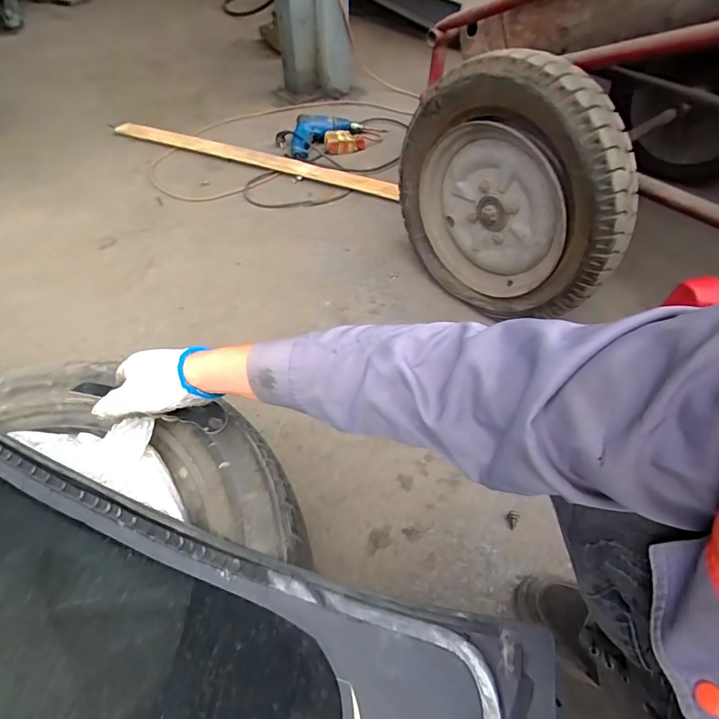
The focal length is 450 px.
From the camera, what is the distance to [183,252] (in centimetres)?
110.1

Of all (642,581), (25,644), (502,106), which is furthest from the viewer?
(502,106)

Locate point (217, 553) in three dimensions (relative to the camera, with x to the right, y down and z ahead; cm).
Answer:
(-13.4, 18.3, 42.6)

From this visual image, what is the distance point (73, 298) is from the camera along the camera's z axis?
3.146 feet

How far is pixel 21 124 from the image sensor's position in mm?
1589

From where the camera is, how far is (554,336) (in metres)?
0.29

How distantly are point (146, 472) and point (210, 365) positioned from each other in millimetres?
167

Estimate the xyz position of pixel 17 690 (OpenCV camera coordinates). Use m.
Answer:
(-0.280, 0.271, 0.369)

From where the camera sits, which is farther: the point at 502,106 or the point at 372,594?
the point at 502,106

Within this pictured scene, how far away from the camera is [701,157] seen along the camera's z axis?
1.30 metres

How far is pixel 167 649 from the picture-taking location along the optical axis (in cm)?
38.5

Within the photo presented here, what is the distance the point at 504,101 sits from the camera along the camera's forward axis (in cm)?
73.2

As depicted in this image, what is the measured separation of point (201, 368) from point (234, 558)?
180mm

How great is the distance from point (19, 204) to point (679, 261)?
66.08 inches

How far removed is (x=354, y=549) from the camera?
658 millimetres

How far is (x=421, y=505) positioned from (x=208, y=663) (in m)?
0.39

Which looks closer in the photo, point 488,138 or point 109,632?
point 109,632

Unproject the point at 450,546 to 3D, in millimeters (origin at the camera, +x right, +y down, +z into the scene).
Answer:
(132, 272, 656)

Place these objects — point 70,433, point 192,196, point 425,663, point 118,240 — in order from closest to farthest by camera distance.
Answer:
point 425,663, point 70,433, point 118,240, point 192,196

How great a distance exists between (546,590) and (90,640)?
512 mm

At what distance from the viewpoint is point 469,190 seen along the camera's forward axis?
2.890 ft

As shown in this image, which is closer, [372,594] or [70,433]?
[372,594]

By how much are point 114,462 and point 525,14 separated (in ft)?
3.54
